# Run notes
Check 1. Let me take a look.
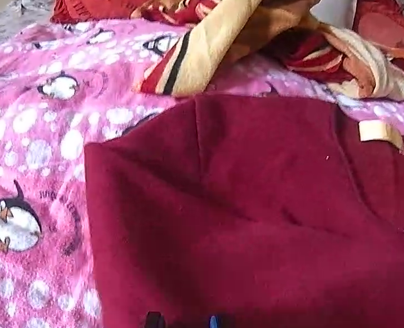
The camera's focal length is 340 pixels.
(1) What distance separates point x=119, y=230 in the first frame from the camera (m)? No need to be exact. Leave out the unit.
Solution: 0.16
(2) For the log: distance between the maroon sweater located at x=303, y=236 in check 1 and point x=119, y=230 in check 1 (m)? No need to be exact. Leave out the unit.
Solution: 0.10
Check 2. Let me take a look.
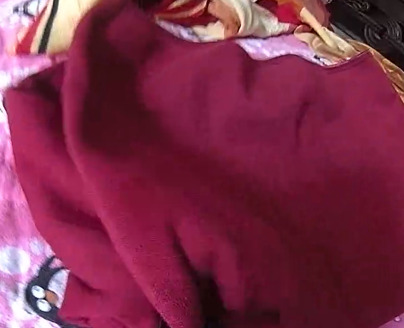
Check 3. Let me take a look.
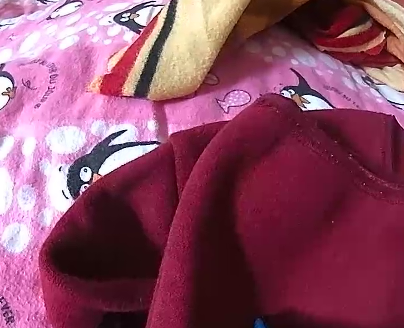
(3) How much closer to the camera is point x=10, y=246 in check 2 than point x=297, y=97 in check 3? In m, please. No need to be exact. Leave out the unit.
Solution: 0.03
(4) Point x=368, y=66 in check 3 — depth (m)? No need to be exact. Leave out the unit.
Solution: 0.27
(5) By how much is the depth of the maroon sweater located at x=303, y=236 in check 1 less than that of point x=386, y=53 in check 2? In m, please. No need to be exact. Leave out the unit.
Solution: 0.97
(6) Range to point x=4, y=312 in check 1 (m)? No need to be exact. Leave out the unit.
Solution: 0.14
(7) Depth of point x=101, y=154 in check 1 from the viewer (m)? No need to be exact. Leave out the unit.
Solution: 0.19
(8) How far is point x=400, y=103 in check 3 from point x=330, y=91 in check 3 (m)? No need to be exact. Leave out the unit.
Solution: 0.08
